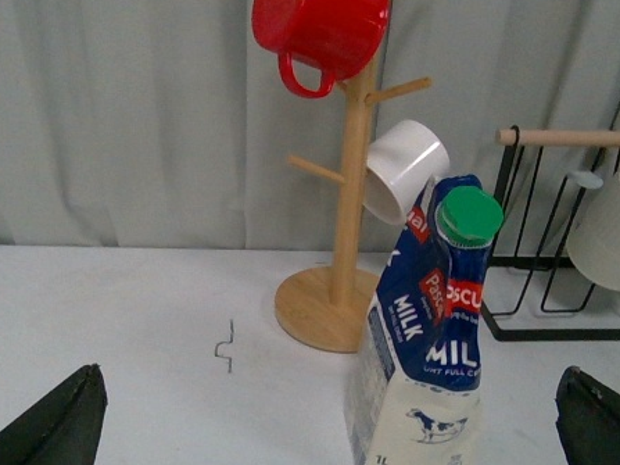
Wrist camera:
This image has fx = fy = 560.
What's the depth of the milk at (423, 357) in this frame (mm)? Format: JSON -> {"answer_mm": 313}
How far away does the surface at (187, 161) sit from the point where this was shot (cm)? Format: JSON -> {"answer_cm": 55.0}
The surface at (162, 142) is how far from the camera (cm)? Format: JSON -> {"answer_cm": 53.6}
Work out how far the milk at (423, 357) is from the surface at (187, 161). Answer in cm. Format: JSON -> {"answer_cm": 33.3}
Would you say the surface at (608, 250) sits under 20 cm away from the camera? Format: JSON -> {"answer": false}
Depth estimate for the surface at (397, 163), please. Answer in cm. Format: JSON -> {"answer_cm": 47.0}
